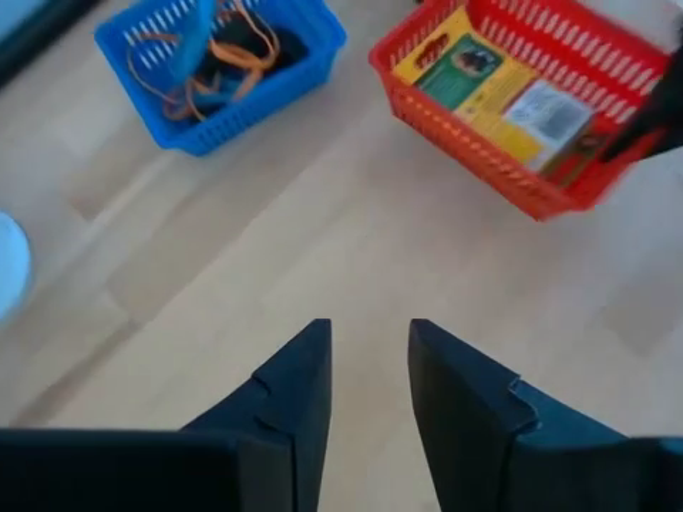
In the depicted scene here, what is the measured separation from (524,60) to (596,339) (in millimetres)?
205

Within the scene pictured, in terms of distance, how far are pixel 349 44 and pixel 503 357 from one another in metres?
0.279

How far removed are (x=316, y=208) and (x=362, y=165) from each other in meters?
0.050

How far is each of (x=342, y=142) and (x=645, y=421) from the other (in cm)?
30.2

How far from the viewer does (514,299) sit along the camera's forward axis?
1.135 ft

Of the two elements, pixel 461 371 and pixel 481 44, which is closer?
pixel 461 371

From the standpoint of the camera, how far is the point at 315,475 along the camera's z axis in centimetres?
7.9

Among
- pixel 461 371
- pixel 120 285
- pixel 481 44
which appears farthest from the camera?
pixel 120 285

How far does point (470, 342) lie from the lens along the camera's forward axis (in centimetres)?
34.1

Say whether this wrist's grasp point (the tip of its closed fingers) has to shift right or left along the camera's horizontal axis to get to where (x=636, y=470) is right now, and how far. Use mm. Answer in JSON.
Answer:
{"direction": "right", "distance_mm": 18}

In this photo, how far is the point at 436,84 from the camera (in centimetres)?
31.2

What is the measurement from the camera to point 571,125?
0.986 ft

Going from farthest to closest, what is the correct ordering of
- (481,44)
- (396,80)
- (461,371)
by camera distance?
1. (481,44)
2. (396,80)
3. (461,371)

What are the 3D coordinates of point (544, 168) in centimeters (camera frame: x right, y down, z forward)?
(12.8, -5.5, 29.5)

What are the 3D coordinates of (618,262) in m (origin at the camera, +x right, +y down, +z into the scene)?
(0.207, 0.005, 0.350)

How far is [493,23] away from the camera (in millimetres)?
317

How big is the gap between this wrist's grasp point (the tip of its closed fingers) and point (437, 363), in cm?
2.9

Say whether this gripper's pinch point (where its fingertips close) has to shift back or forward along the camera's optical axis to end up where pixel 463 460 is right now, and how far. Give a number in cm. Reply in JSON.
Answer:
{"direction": "back", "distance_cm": 3.7}

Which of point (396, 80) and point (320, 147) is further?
point (320, 147)

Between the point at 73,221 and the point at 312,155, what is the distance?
7.84 inches

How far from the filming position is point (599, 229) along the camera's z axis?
1.164 feet

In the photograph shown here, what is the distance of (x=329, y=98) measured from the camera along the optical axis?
1.239 ft

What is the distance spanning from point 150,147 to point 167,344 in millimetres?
161

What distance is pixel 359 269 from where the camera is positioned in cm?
35.1

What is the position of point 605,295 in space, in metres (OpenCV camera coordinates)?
(0.195, 0.029, 0.346)

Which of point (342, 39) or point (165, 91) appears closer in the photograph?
point (342, 39)

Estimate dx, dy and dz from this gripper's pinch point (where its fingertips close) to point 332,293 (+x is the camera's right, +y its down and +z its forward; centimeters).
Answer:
(-1.4, 0.8, 23.9)
